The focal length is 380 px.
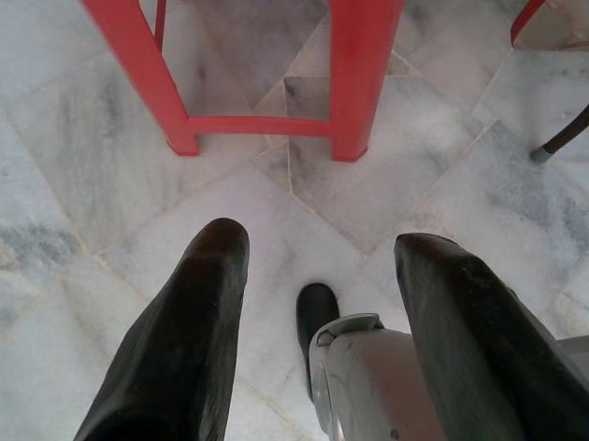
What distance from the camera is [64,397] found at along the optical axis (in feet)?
2.059

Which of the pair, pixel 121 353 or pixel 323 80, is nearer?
pixel 121 353

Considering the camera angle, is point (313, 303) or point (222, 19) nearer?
point (313, 303)

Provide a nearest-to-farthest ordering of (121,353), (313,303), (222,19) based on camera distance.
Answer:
(121,353)
(313,303)
(222,19)

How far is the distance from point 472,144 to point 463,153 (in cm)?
2.4

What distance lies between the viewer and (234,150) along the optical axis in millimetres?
661

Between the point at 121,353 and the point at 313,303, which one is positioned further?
the point at 313,303

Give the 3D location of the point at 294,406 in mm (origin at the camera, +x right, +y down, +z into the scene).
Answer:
(-1, 303, 617)

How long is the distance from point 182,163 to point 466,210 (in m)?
0.496

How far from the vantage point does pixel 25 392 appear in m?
0.629

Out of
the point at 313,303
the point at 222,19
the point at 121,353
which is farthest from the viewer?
the point at 222,19

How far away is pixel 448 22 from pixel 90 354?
85.0cm

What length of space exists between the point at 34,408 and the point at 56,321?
0.144 m

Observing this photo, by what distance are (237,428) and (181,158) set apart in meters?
0.459

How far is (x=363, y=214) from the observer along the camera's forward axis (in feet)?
2.134

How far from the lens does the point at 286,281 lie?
2.098 ft

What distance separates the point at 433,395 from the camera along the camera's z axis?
0.257 ft

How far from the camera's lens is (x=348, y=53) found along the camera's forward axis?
1.170 ft

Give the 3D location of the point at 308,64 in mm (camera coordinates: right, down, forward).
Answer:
(24, -277, 673)

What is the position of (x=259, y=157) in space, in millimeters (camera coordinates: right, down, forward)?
(-61, -108, 660)

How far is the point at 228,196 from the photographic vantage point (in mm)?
654

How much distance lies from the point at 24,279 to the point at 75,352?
0.499ft

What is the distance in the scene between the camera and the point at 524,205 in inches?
25.64
